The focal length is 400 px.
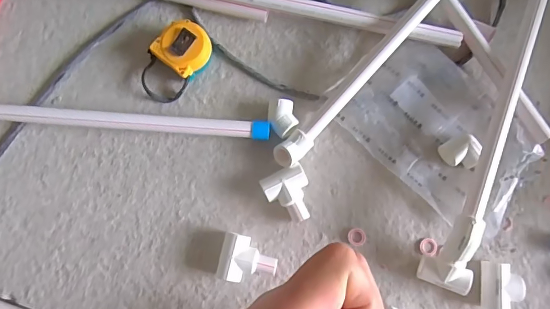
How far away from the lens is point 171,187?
502mm

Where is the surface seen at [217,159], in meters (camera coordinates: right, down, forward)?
(-0.072, 0.006, 0.507)

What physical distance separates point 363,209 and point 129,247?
29.1 cm

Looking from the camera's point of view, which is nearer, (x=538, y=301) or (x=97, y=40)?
(x=538, y=301)

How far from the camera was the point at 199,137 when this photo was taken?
0.509 m

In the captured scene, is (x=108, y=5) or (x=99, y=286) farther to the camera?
(x=108, y=5)

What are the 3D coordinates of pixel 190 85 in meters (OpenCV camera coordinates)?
(-0.110, -0.090, 0.521)

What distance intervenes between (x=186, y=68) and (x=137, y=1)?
0.473 ft

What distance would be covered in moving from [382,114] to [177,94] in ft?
0.861

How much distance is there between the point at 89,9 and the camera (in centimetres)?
54.2

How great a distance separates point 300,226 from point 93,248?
255 mm

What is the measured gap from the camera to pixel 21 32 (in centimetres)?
53.6

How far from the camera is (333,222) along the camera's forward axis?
1.612ft

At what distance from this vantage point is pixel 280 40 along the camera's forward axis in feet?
1.741

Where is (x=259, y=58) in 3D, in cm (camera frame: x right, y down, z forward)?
(-2.1, -12.7, 52.7)

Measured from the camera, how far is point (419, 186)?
19.26 inches

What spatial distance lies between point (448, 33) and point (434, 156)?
0.502 feet

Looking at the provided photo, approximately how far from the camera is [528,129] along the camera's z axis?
47.9 centimetres

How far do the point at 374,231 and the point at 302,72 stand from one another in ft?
0.725

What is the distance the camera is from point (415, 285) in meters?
0.477
